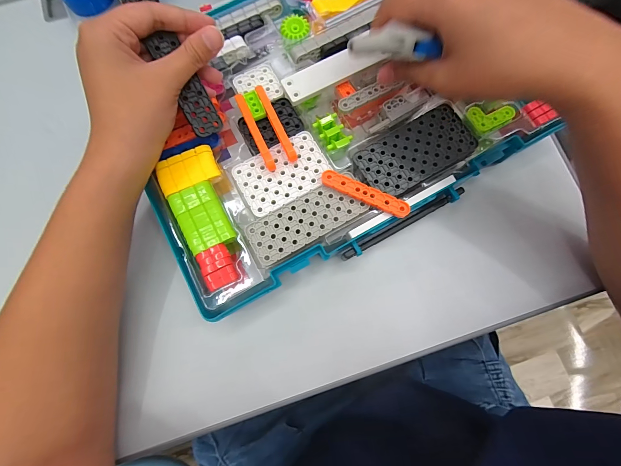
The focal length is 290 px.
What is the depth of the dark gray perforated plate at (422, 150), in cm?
24.7
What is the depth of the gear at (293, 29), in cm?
27.1
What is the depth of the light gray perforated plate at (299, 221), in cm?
23.6
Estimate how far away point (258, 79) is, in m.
0.258
